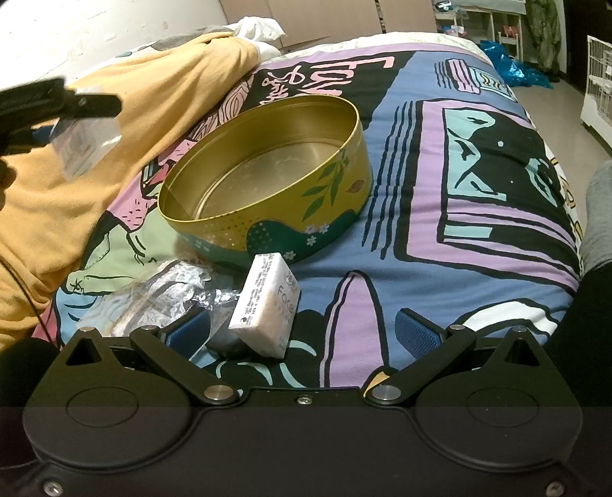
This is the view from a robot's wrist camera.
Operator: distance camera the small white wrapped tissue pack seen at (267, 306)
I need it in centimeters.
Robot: 20.5cm
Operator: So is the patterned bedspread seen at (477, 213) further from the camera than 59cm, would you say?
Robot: nope
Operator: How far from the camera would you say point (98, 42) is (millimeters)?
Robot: 892mm
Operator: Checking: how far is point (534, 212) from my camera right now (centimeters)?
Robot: 23.8cm
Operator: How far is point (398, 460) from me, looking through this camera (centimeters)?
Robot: 3.6cm
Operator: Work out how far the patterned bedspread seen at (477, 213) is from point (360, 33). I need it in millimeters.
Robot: 2089mm
